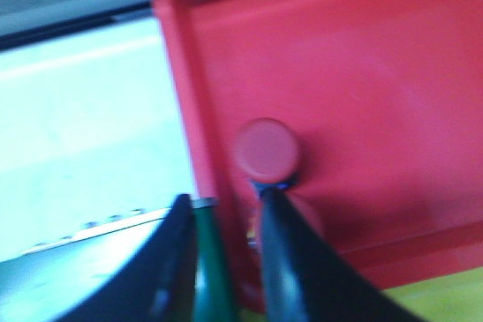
closest between the red plastic tray and the round red plastic button: The round red plastic button
width across the round red plastic button: 0.04 m
